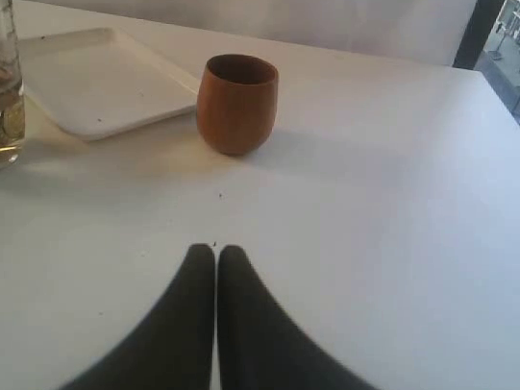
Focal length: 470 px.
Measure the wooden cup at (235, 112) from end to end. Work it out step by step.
Real span: about 9.6 cm
Opposite edges: (232, 156), (241, 54)
Apparent span = sqrt((241 - 232)^2 + (156 - 54)^2) = 102 px
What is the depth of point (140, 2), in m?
0.725
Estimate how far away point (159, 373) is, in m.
0.065
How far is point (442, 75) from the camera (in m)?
0.664
